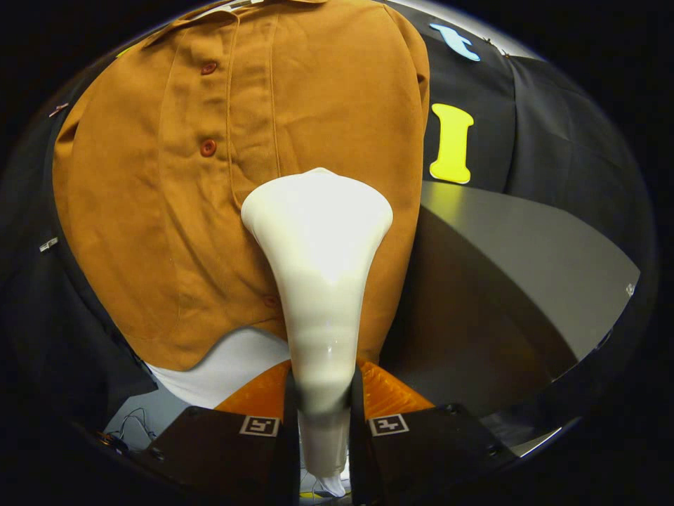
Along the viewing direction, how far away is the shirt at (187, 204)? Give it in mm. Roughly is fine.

Approx. 156 mm.

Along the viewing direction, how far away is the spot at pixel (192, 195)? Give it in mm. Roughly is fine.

Approx. 156 mm.

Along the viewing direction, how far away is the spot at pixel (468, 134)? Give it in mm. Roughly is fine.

Approx. 598 mm.

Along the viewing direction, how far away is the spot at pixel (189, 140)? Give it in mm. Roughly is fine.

Approx. 136 mm.

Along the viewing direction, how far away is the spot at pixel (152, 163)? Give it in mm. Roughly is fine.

Approx. 138 mm.

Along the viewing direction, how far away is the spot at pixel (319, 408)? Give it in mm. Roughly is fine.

Approx. 99 mm.

